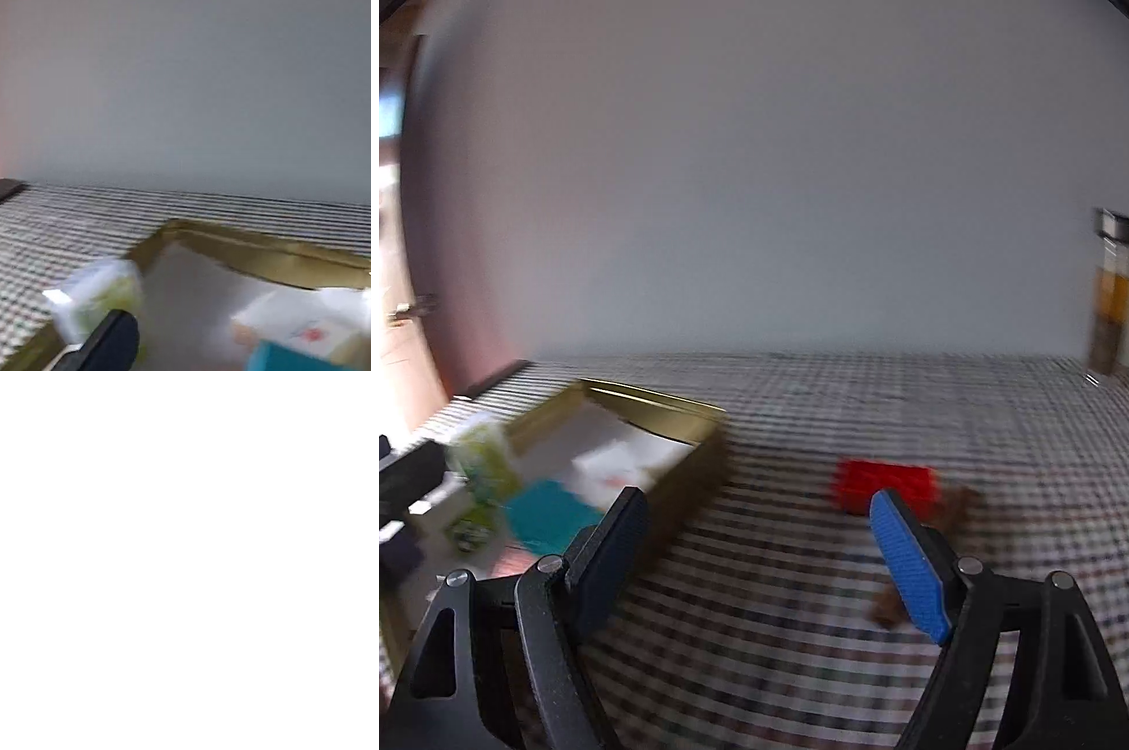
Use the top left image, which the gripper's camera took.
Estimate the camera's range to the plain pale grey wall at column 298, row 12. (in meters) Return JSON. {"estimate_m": 0.417}
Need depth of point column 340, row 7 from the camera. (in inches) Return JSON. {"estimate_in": 15.7}
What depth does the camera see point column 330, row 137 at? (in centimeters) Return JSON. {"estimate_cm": 45.9}
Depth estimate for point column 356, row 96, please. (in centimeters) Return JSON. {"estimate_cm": 43.0}
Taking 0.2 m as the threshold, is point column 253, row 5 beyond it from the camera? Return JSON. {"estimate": true}
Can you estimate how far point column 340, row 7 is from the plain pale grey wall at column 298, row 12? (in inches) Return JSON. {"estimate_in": 2.2}
